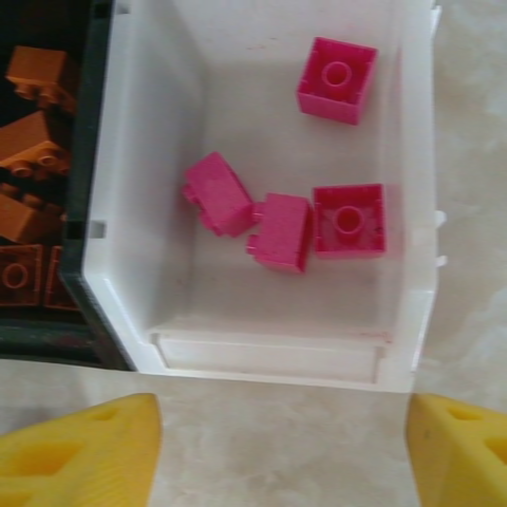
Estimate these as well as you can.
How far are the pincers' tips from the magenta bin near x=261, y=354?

I'd put it at 7.7 centimetres.

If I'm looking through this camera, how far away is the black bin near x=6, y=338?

Maybe 19.3 centimetres.

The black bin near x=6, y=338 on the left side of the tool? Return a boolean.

true

